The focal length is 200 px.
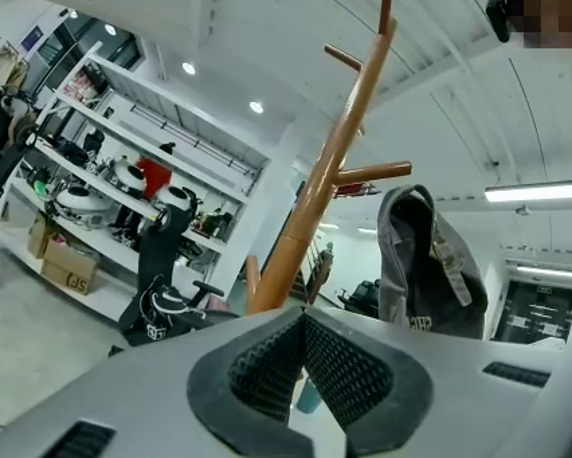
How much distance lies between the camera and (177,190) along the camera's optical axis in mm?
1681

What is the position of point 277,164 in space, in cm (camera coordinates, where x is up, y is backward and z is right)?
(67.5, -206.0, -9.6)

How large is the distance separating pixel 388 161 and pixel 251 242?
2129 millimetres

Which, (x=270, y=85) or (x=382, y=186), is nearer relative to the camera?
(x=270, y=85)

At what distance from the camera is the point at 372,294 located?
371.2 centimetres

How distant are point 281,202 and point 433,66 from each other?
3520 millimetres

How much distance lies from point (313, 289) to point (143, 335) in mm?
3998

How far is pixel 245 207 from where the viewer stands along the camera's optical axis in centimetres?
198.7

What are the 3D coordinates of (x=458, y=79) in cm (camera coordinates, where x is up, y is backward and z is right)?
(112.7, -101.4, 132.7)

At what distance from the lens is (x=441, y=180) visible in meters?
2.296

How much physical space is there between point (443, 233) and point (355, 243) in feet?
18.485

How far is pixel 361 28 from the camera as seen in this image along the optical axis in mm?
1052

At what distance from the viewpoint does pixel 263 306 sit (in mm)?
198

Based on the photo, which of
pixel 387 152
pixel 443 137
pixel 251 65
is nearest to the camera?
pixel 443 137

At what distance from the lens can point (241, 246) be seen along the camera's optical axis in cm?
198.4

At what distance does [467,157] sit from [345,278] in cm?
425.0

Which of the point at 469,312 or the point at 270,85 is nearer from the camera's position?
the point at 469,312

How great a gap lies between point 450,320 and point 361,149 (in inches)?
109.39

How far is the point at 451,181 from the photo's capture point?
218.7 cm

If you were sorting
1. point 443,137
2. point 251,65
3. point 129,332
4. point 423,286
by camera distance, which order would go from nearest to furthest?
point 423,286 → point 129,332 → point 443,137 → point 251,65

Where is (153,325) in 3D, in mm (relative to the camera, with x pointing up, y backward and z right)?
(-539, -973, -722)

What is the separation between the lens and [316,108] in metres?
2.227
